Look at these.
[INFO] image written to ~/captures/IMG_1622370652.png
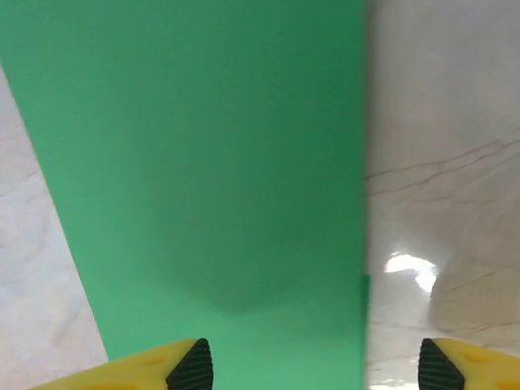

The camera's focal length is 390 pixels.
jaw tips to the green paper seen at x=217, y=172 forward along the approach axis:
32 mm
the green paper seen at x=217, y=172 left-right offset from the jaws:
left by 26 mm
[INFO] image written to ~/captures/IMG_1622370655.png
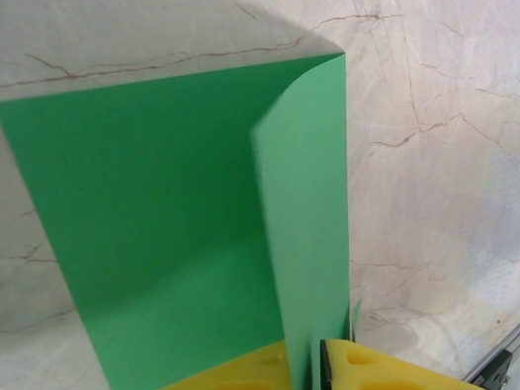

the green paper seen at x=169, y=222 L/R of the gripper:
left
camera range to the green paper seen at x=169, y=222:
102 mm
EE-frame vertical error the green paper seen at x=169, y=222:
up by 25 mm
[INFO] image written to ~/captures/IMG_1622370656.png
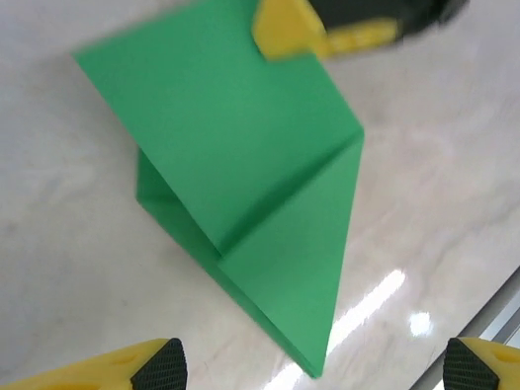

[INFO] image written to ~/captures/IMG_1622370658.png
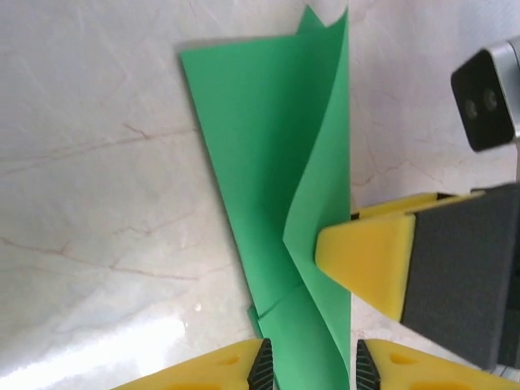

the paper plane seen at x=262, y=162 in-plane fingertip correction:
left by 19 mm and up by 25 mm
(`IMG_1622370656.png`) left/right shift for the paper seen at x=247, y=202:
left by 30 mm
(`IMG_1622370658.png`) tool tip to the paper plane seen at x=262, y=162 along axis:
74 mm
